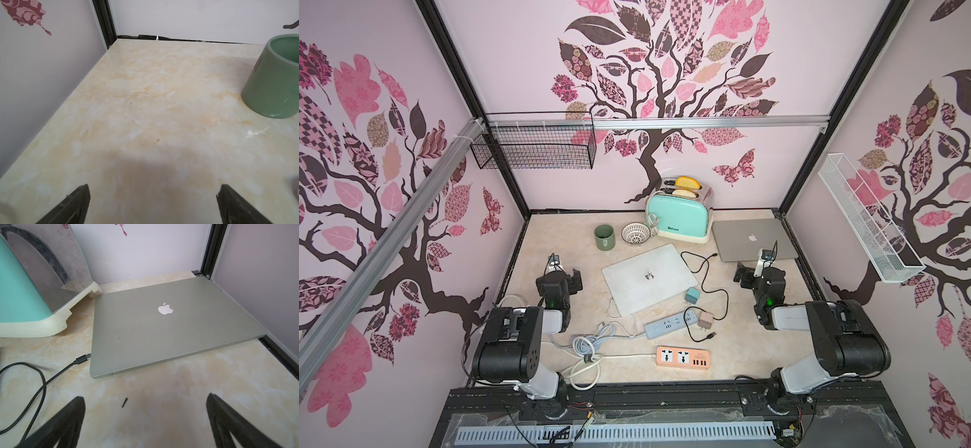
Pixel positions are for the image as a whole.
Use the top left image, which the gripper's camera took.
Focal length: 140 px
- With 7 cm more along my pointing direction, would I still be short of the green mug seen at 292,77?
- Yes.
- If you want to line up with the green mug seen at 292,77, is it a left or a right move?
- Right.
